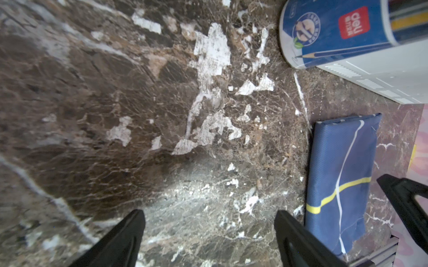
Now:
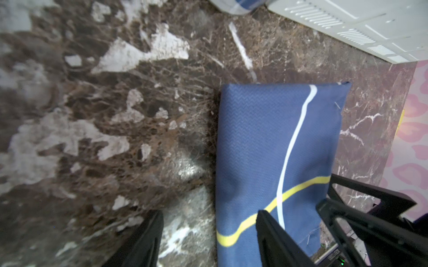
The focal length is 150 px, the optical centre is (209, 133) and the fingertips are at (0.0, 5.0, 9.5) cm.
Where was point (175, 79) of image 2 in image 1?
[266, 101]
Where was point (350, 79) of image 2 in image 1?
[366, 112]
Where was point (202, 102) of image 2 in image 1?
[276, 115]
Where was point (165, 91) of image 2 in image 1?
[260, 107]
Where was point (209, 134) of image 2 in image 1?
[277, 135]
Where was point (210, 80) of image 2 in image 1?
[281, 103]
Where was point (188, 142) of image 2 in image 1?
[266, 138]
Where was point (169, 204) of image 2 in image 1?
[251, 176]
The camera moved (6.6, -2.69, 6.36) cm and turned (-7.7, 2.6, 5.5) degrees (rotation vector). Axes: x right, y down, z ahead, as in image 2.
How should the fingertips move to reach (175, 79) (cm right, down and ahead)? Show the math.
Same point in image 1: (266, 101)
Lens distortion: small
Without the rotation = (266, 101) rotated by (7.7, -2.6, -5.5) degrees = (256, 75)
Parallax in x = 256 - 175 = 81 px
Pixels from centre = 256 - 209 = 47 px
Depth = (focal length * move right - pixels from centre * move ahead) / parallax = (150 * 6.6 - 47 * 6.36) / 81 = (990 - 298.92) / 81 = 691.08 / 81 = 8.5 cm
Right of the camera ≈ -1.9 cm
Down from the camera ≈ -2.8 cm
From the fingertips = (right, down, depth) - fingertips = (-1.9, -2.8, 8.5) - (0.0, 5.0, 9.5) = (-1.9, -7.8, -1.0) cm
Would the fingertips close on that exact spot? no
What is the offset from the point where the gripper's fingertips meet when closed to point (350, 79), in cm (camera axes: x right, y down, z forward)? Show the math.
Same point in image 1: (366, 112)
Lens distortion: small
Without the rotation = (366, 112) rotated by (7.7, -2.6, -5.5) degrees = (354, 78)
Parallax in x = 354 - 350 = 4 px, too small to triangulate
Depth by eye ≈ 19.5 cm
Right of the camera ≈ 18.4 cm
Down from the camera ≈ -6.6 cm
From the fingertips = (right, down, depth) - fingertips = (18.4, -6.6, 19.5) - (0.0, 5.0, 9.5) = (18.4, -11.6, 10.0) cm
Would the fingertips close on that exact spot? no
